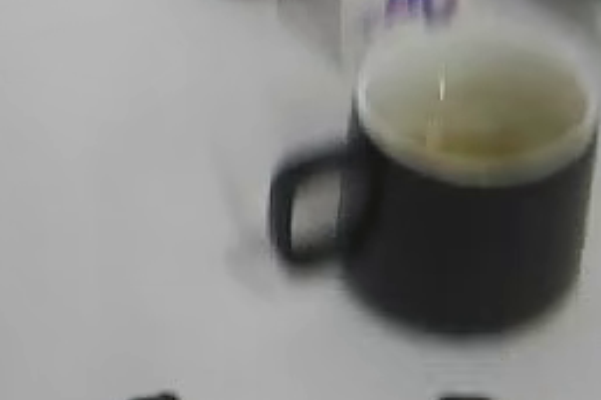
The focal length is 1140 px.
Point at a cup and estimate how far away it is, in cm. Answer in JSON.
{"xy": [460, 166], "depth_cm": 35.9}
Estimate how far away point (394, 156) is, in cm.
36.6
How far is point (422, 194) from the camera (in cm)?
36.7
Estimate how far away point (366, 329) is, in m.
0.41
